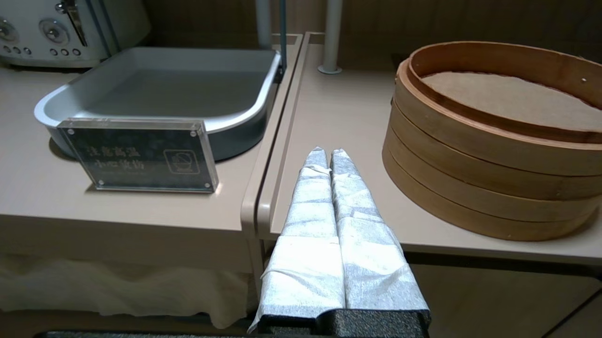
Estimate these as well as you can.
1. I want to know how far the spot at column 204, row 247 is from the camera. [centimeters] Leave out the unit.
37.0
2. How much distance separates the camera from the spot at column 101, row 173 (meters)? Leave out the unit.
0.380
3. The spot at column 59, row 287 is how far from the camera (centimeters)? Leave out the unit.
43.9
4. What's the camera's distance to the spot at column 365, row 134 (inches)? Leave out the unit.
19.1
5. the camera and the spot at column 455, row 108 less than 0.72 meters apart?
yes
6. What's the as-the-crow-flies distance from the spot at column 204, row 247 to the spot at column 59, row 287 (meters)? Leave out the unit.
0.255
